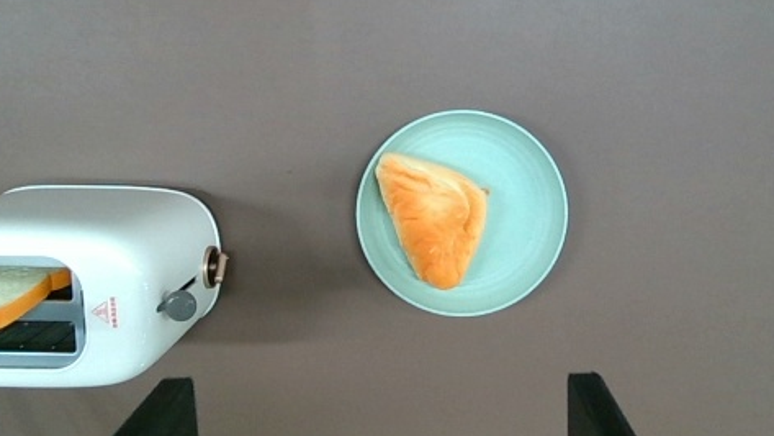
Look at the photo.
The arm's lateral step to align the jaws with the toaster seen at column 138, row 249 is 0.212 m to the left.
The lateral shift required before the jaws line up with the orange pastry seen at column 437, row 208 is 0.017 m to the right.
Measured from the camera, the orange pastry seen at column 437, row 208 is 0.581 m away.
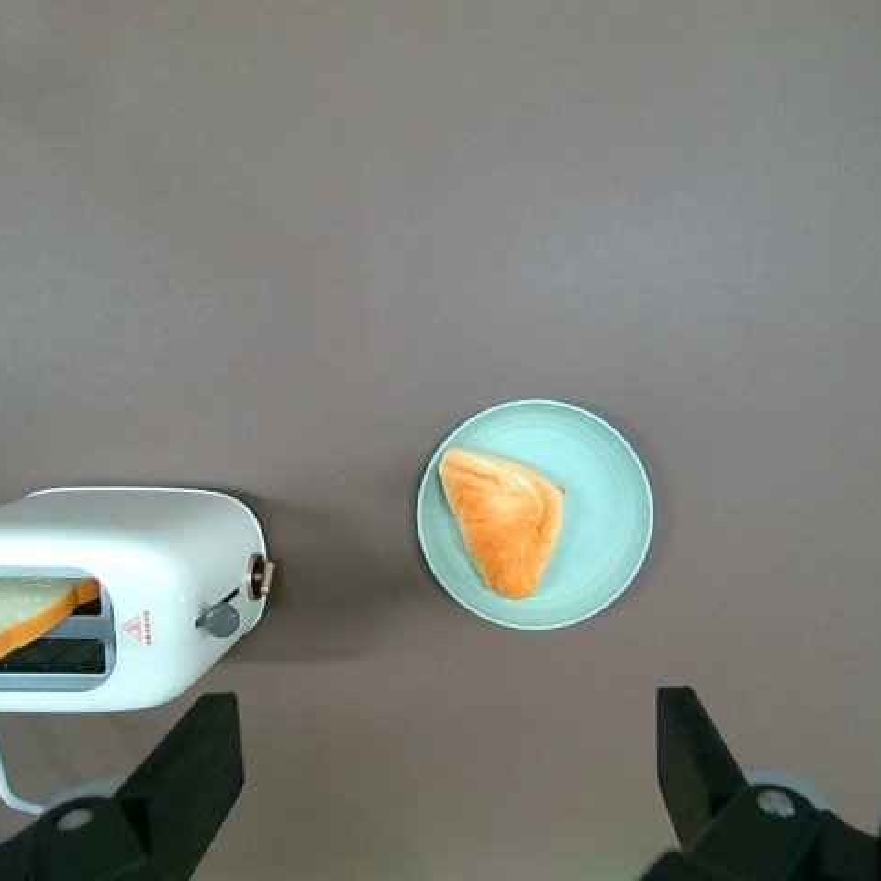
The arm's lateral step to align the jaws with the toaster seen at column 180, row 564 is 0.211 m to the left.
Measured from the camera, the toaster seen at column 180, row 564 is 0.483 m away.
